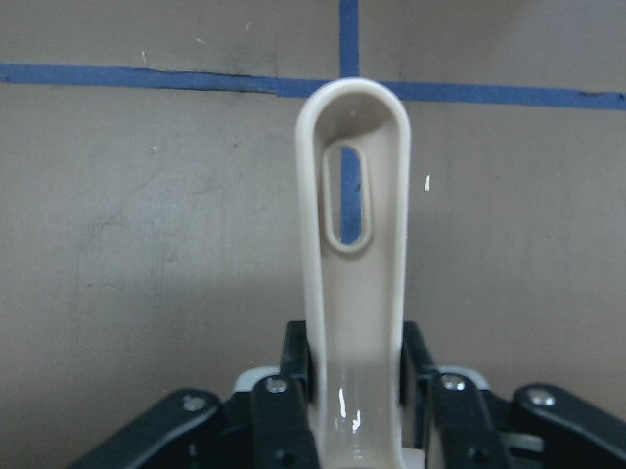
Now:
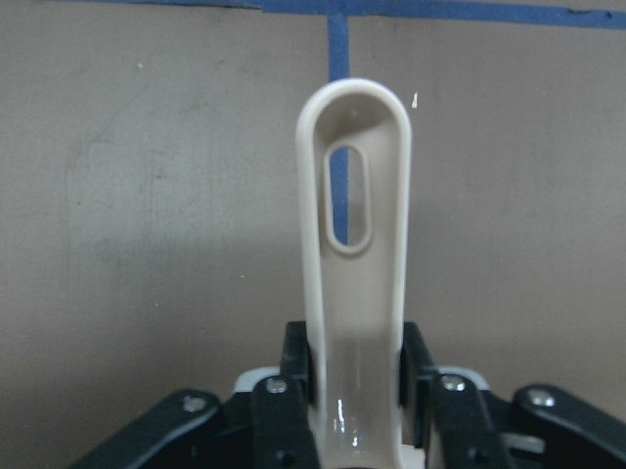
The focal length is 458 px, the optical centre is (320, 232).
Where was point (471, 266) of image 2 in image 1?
[487, 351]
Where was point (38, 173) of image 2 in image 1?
[51, 255]
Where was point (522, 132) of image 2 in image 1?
[537, 213]
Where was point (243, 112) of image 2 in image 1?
[255, 195]
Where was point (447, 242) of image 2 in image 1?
[462, 327]
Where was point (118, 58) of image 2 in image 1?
[134, 141]
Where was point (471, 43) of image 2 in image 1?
[484, 125]
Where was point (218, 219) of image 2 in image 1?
[229, 302]
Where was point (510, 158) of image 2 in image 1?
[524, 240]
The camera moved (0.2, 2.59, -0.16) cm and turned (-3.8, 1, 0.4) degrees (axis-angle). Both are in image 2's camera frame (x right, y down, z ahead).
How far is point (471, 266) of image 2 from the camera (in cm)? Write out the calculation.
Match in image 1: (487, 351)
Lens distortion: small
Corrected for the turn = (487, 351) rotated by (3.8, -1, -0.4) degrees = (476, 317)
Disparity in y = 317 − 266 = 51 px
Pixels from centre = 317 − 232 = 85 px
Depth = (focal length × move down − pixels from centre × move ahead) / disparity = (458 × 2.59 − 85 × (-0.16)) / 51 = (1186.22 − (-13.6)) / 51 = 1199.82 / 51 = 23.5 cm
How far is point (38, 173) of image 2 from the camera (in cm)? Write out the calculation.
Match in image 1: (51, 255)
Lens distortion: small
Corrected for the turn = (51, 255) rotated by (3.8, -1, -0.4) degrees = (41, 227)
Disparity in y = 227 − 173 = 54 px
Pixels from centre = 227 − 232 = -5 px
Depth = (focal length × move down − pixels from centre × move ahead) / disparity = (458 × 2.59 − (-5) × (-0.16)) / 54 = (1186.22 − 0.8) / 54 = 1185.42 / 54 = 22.0 cm
